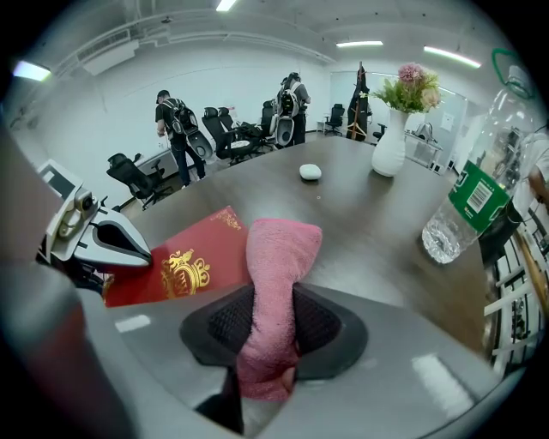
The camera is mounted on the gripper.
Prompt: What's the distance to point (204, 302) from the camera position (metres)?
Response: 0.06 meters, roughly.

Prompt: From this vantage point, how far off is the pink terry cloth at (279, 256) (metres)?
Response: 0.10 meters from the camera.

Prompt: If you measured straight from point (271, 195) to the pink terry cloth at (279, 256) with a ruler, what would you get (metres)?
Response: Somewhere around 0.21 meters.

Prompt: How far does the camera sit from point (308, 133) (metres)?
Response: Point (308, 133) sits about 3.99 meters away.

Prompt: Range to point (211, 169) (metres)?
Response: I'd estimate 2.37 meters.

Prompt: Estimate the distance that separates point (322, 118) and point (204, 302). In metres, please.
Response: Looks like 5.58 meters.

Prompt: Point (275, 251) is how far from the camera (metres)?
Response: 0.11 meters or so.

